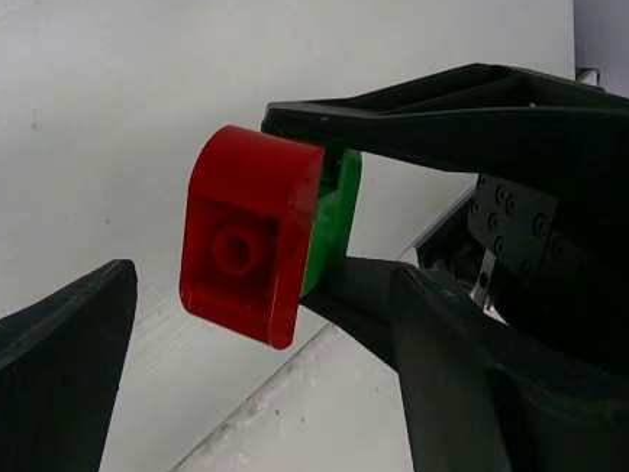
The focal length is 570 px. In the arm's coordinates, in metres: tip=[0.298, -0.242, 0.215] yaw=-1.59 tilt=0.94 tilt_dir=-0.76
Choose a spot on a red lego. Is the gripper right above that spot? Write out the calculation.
Red lego: at (254, 180)
Going straight down, the gripper lands at: (216, 257)
Error right in the image ≈ 0.004 m
Error up in the image ≈ 0.024 m
Image right, in the arm's axes = (cos(yaw), sin(yaw)) = (cos(-1.59), sin(-1.59)) = (-0.019, -1.000)
Image up, in the arm's axes = (-sin(yaw), cos(yaw)) = (1.000, -0.019)
Move = error right · image right + error up · image up = 0.004 · (-0.019, -1.000) + 0.024 · (1.000, -0.019) = (0.024, -0.004) m
Goal = tip + move = (0.298, -0.242) + (0.024, -0.004) = (0.322, -0.246) m
Distance to move = √(0.024² + (-0.004)²) = 0.024 m
Lined up (within 0.02 m)? 0.024 ≥ 0.02, so no
